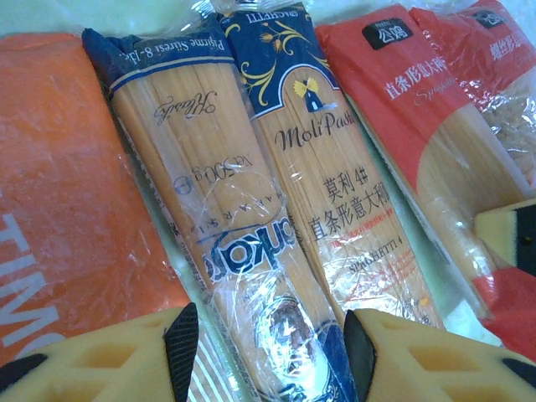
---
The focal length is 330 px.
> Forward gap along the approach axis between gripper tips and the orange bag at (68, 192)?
Approximately 38 millimeters.
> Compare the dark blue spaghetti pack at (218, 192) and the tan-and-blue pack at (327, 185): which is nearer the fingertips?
The dark blue spaghetti pack.
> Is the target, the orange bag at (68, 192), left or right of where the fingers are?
Left.
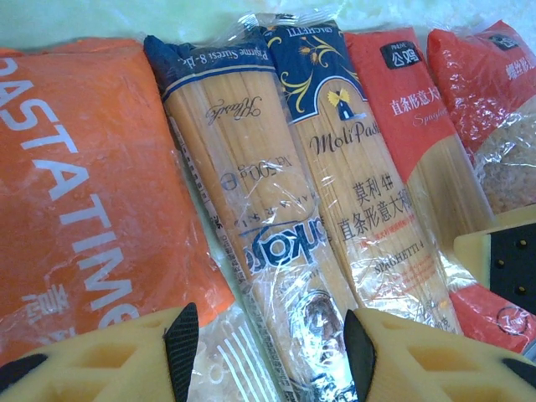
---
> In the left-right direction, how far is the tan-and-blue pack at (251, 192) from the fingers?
Left 12 millimeters.
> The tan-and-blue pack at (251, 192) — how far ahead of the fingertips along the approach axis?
Approximately 90 millimeters.
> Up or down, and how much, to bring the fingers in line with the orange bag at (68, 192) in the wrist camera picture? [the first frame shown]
Up 15 millimeters.
